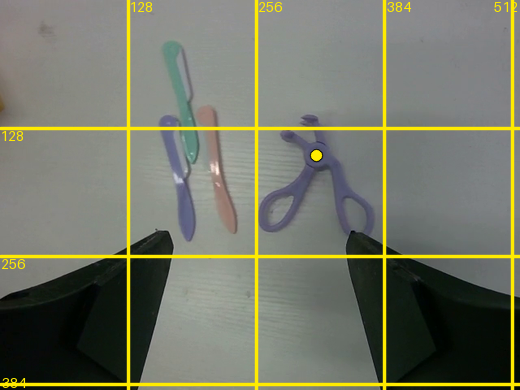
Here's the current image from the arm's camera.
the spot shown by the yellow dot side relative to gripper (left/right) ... right
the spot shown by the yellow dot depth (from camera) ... 234 mm
